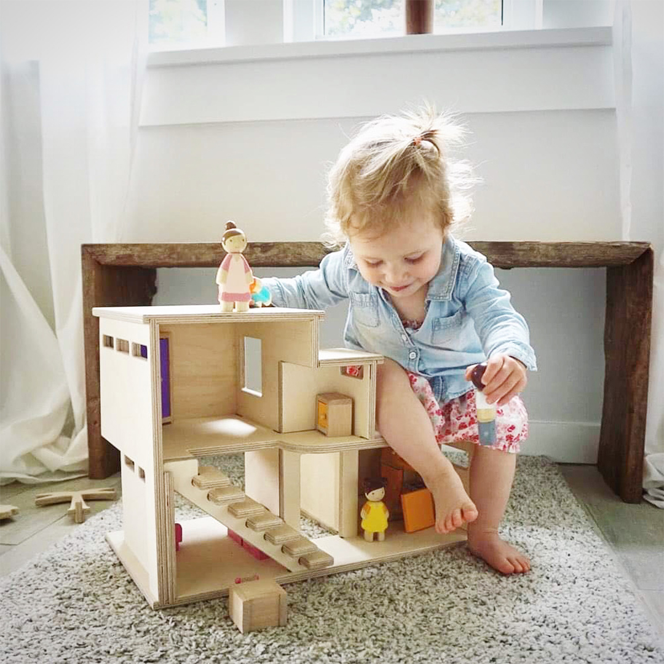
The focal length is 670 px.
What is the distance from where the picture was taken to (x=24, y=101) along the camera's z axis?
1.43m

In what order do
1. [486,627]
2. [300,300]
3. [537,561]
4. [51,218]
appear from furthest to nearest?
[51,218], [300,300], [537,561], [486,627]

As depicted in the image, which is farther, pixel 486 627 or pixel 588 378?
pixel 588 378

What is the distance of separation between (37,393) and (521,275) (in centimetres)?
106

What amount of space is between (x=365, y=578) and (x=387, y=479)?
0.23 m

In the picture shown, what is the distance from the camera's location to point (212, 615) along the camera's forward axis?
76 cm

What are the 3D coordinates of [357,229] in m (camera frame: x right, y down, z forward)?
(0.03, -0.14, 0.89)

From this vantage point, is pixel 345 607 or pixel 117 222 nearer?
pixel 345 607

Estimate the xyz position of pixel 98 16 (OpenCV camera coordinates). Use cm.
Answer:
(-47, -64, 136)

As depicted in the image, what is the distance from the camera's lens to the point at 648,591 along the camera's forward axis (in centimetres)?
84

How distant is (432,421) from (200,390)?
1.16 ft

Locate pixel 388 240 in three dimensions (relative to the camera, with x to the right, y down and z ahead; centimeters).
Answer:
(7, -12, 88)

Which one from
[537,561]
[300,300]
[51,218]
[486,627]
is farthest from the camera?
[51,218]

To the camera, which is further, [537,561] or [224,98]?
[224,98]

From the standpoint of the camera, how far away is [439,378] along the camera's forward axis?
1.03m

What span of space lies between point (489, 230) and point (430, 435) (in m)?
0.63

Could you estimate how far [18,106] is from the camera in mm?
1434

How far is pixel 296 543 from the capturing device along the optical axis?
2.70 ft

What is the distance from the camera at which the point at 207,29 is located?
1550mm

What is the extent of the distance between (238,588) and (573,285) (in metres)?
1.00

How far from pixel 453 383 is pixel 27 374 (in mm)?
931

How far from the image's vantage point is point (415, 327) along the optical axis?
3.35 feet

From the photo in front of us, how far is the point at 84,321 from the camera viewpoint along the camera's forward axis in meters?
1.26
